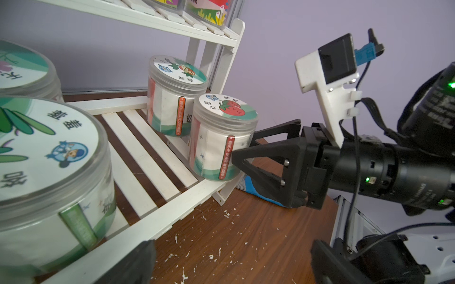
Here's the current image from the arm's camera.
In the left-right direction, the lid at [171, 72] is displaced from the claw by 2.9 inches left.
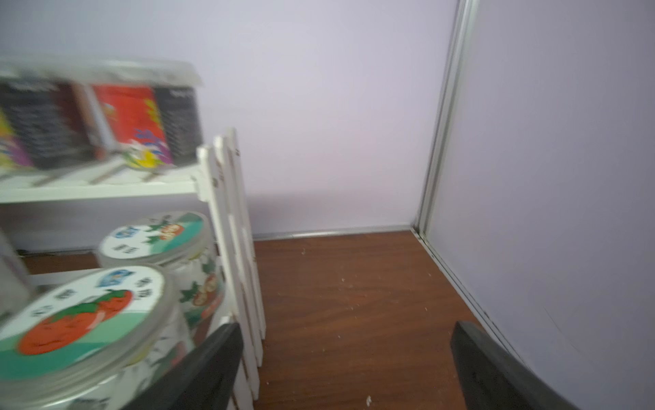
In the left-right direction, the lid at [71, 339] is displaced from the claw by 6.2 inches left.
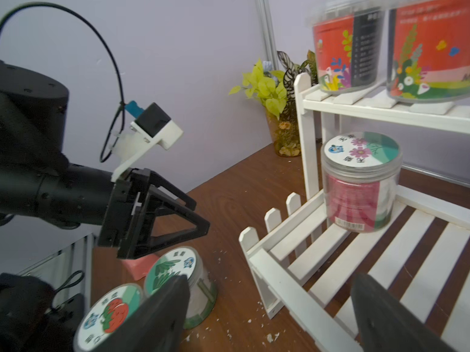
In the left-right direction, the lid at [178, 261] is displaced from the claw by 5.7 inches left.
